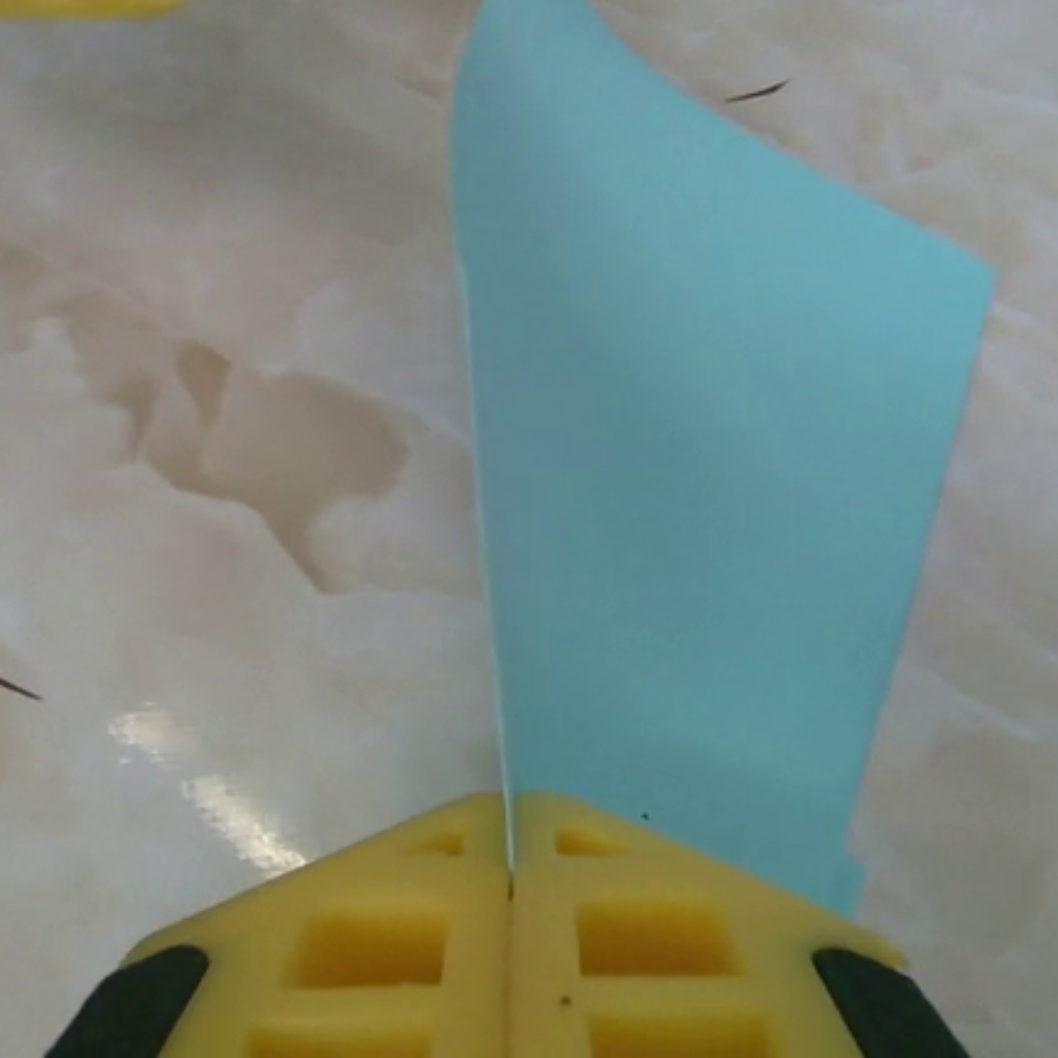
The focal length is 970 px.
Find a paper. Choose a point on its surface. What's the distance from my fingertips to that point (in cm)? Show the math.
Where the fingertips would meet: at (518, 843), depth ≈ 9.3 cm
Paper: at (725, 352), depth ≈ 15.1 cm
Ahead = object depth − fingertip depth = 15.1 − 9.3 = 5.8 cm
Right of the fingertips ≈ 3.3 cm
Down from the fingertips ≈ -5.5 cm
Distance = √(ahead² + right² + down²) = √(5.8² + 3.3² + (-5.5)²) = 8.6 cm
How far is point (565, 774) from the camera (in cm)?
12.1
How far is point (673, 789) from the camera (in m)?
0.121
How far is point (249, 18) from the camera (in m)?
0.176
